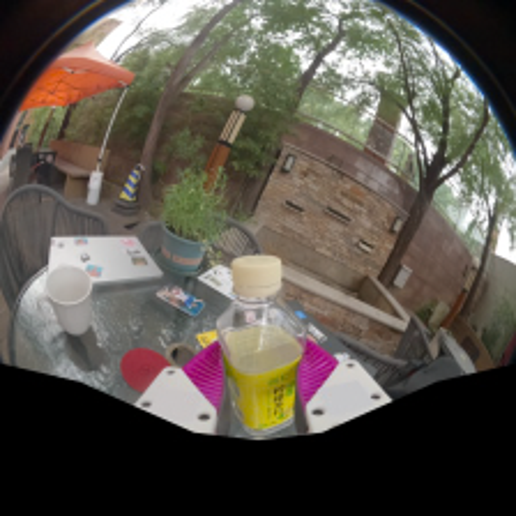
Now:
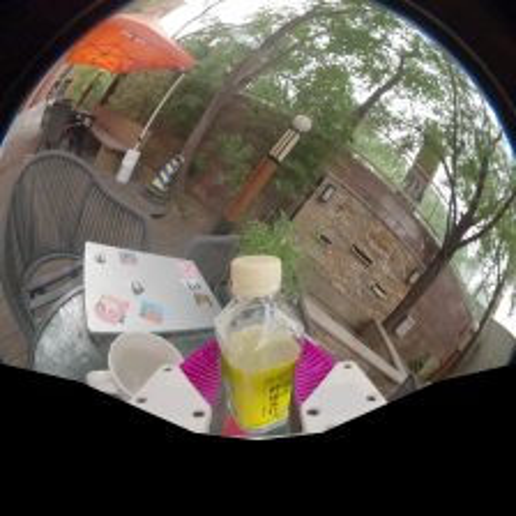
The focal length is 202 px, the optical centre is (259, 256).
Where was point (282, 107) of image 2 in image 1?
[224, 93]
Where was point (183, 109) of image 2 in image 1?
[134, 121]
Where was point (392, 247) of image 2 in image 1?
[367, 200]
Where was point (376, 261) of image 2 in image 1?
[354, 217]
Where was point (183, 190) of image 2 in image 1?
[150, 196]
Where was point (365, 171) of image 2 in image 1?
[322, 134]
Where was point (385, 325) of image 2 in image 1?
[381, 279]
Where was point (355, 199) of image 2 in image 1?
[318, 162]
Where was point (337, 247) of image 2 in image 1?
[311, 212]
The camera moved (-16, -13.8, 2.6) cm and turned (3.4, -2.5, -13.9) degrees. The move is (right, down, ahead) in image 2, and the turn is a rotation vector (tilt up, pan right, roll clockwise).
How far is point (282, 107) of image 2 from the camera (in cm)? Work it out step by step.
Same point in image 1: (224, 93)
Lens distortion: too large to triangulate
Depth by eye ≈ 227.7 cm
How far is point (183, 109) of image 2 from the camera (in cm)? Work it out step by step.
Same point in image 1: (134, 121)
Lens distortion: too large to triangulate
Depth by eye ≈ 249.4 cm
